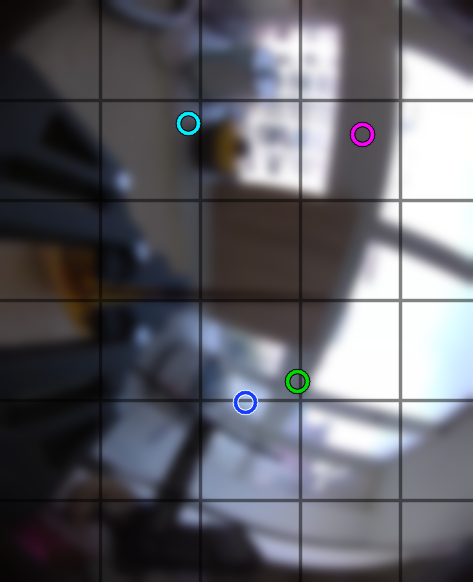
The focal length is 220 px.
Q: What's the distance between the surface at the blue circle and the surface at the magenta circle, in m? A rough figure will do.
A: 1.67 m
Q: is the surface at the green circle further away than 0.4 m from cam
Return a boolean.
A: True
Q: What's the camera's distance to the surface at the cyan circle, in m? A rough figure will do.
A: 0.40 m
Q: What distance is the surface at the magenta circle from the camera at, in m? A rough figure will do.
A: 0.40 m
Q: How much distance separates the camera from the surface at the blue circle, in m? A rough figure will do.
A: 1.51 m
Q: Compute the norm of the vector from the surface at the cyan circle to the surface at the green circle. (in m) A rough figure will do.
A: 1.07 m
